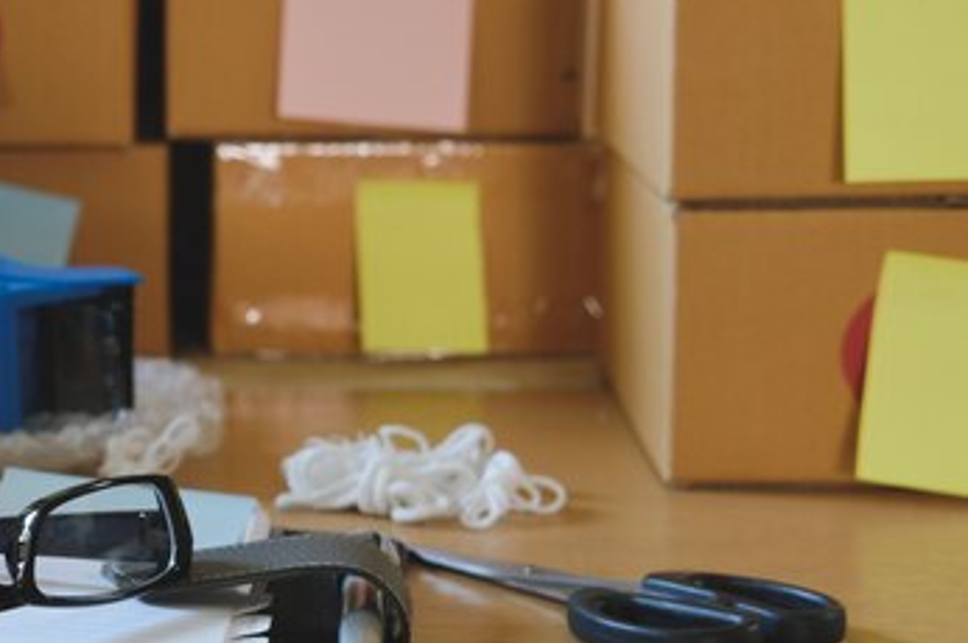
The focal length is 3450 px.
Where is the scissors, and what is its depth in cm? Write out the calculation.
Location: (672, 610)
Opposite edges: (404, 554), (846, 633)
Span in pixels = √((846 − 404)² + (633 − 554)²) = 449 px
True span ≈ 14.1 cm
Depth = focal length × true span ÷ span in pixels = 3450 × 14.1 ÷ 449 = 108.3 cm
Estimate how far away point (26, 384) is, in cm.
130.6
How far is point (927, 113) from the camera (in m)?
1.231
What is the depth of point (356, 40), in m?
1.434
